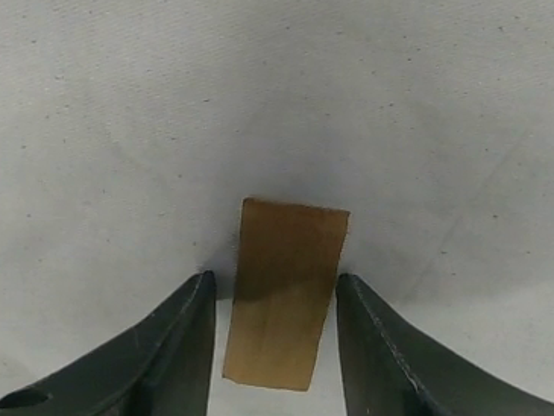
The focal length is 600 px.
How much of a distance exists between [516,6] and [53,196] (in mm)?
105

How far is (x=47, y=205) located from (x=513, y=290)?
0.372 feet

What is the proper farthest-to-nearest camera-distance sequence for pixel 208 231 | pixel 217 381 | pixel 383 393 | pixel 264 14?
pixel 217 381 → pixel 208 231 → pixel 264 14 → pixel 383 393

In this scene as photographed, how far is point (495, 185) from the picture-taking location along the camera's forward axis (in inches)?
5.15

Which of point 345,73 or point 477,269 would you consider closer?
point 345,73

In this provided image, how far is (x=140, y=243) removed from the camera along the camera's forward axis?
0.468ft

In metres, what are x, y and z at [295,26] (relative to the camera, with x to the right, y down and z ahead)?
(0.003, -0.035, 0.115)

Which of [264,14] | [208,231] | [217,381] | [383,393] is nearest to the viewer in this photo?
[383,393]

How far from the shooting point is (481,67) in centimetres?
11.8

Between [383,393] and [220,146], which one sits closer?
[383,393]

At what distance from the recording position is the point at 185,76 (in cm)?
12.1

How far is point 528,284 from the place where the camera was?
14.4 cm

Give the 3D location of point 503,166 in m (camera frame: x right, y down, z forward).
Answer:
(0.049, -0.009, 0.128)

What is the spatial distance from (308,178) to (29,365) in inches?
3.82

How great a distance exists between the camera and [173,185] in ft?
0.440

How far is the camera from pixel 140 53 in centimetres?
11.9

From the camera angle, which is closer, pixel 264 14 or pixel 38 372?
pixel 264 14

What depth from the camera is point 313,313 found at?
152 millimetres

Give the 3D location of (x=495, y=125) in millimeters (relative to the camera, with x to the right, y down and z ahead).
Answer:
(45, -17, 124)

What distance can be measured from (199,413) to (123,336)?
2.7 centimetres

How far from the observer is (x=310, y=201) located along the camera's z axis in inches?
5.30

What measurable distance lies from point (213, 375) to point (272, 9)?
10.0 centimetres
